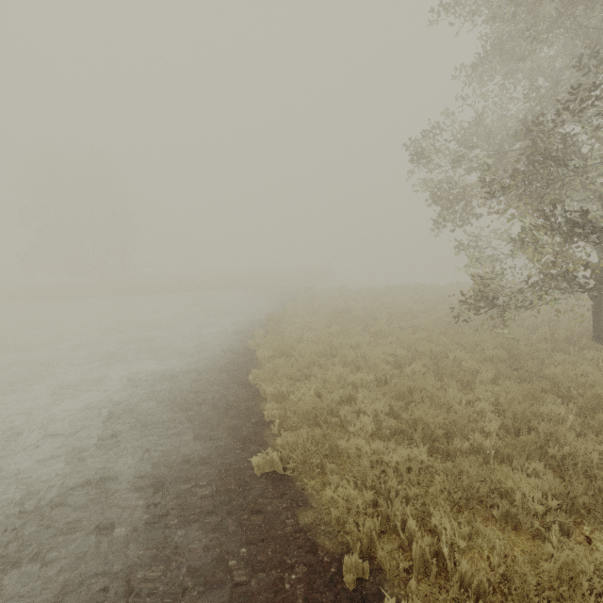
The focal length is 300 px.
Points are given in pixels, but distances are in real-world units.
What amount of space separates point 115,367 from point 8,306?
25019mm

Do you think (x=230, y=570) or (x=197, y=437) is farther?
(x=197, y=437)

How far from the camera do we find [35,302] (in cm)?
2742

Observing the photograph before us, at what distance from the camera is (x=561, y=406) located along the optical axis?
5402 millimetres

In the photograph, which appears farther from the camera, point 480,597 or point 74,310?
point 74,310

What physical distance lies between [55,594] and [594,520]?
6.12 m

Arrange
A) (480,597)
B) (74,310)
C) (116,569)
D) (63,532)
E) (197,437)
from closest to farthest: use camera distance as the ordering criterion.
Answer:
(480,597)
(116,569)
(63,532)
(197,437)
(74,310)

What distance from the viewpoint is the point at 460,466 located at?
384 centimetres

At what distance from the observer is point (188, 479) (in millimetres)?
4723

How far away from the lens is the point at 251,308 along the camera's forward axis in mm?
19609

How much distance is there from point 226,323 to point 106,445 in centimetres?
997

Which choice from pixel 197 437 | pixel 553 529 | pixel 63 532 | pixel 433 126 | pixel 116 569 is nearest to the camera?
pixel 553 529

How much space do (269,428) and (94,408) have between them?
453 cm

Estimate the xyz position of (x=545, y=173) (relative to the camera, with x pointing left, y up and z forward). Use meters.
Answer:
(-5.46, 2.85, 6.73)

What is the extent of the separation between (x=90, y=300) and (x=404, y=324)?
93.0ft

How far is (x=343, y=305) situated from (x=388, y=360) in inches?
309

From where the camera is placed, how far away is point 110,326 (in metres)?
16.8

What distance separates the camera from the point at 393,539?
3557 mm

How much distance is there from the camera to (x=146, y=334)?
14242mm

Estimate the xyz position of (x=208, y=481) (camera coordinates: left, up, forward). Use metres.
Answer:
(1.43, -2.78, 4.64)

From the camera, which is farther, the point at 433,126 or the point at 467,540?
the point at 433,126

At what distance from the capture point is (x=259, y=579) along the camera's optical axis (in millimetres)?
3201

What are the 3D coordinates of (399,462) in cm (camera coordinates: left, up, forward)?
(-132, -217, 407)
